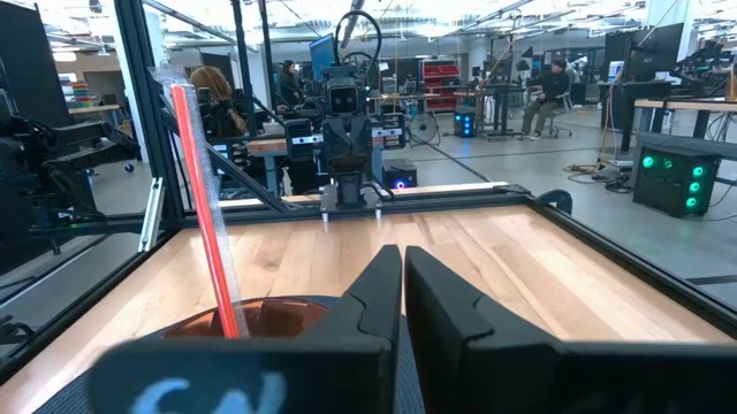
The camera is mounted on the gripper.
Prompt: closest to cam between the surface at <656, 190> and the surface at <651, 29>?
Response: surface at <656, 190>

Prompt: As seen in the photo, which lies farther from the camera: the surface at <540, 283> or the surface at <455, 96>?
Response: surface at <455, 96>

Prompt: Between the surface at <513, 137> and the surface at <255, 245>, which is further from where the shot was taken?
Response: surface at <513, 137>

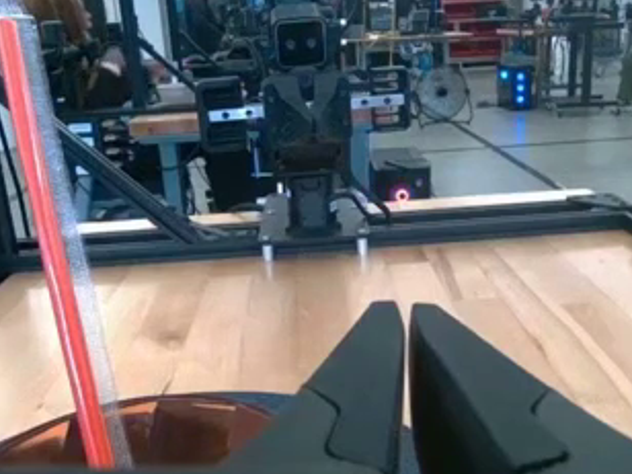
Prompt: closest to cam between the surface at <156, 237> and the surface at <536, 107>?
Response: surface at <156, 237>

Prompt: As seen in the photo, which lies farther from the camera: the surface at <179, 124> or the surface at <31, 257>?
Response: surface at <179, 124>

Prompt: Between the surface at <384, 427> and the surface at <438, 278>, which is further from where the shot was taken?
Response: surface at <438, 278>

